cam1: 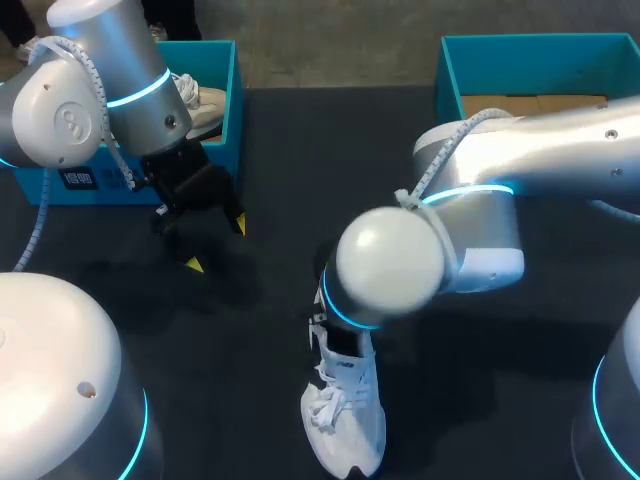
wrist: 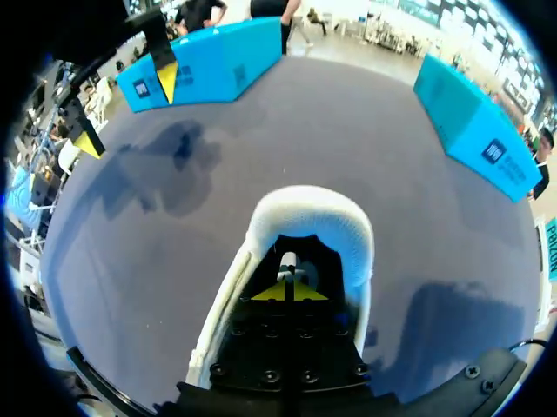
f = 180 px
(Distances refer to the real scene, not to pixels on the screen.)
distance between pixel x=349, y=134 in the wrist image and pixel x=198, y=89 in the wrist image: 0.286 meters.
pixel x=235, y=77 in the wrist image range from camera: 0.247 meters.
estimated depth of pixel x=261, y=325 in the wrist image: 0.069 meters.
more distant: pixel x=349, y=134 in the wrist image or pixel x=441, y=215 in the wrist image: Pixel x=349, y=134 in the wrist image.
